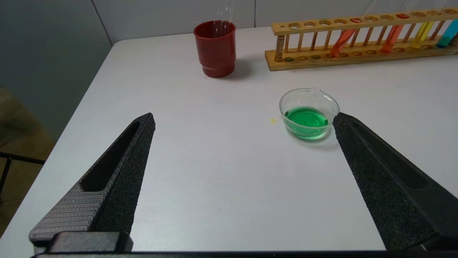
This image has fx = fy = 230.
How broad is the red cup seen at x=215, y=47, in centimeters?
~7 cm
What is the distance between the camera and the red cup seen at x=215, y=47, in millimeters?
~430 mm
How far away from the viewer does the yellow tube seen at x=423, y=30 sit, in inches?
~18 in
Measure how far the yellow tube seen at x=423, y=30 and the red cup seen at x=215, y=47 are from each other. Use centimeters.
~42 cm
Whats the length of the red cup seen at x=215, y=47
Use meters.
~0.11 m
